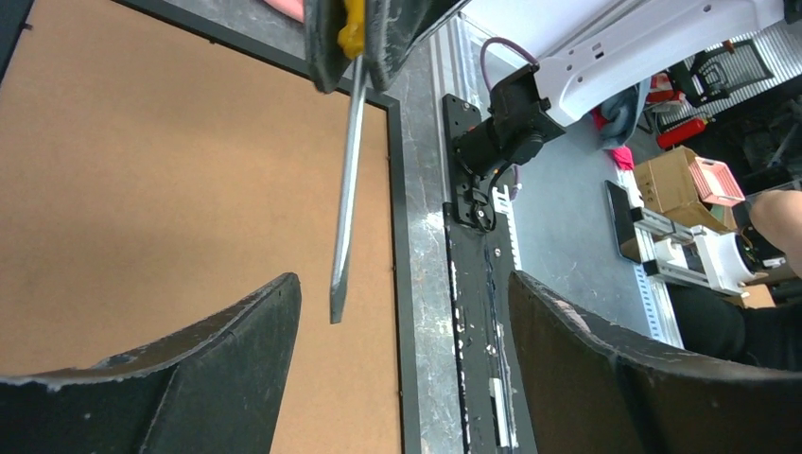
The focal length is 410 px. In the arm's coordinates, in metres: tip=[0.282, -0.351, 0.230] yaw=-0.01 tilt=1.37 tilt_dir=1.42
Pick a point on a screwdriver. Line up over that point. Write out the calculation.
Screwdriver: at (352, 33)
Where the gripper would land: (254, 352)
Offset right in the image: about -0.039 m (measured in the arm's xy plane; from this camera angle, the point appears right of the landing spot)
Offset up in the image: about 0.070 m
Image right, in the arm's axes = (cos(yaw), sin(yaw)) = (cos(-0.01), sin(-0.01)) = (1.000, -0.010)
Image up, in the arm's axes = (-sin(yaw), cos(yaw)) = (0.010, 1.000)
Move = offset right * image right + offset up * image up = -0.039 * (1.000, -0.010) + 0.070 * (0.010, 1.000) = (-0.038, 0.070) m
New position = tip + move = (0.282, -0.351) + (-0.038, 0.070) = (0.244, -0.281) m
Length of the move = sqrt((-0.038)^2 + 0.070^2) = 0.080 m
Lined up before moving (within 0.02 m)? 0.080 >= 0.02, so no
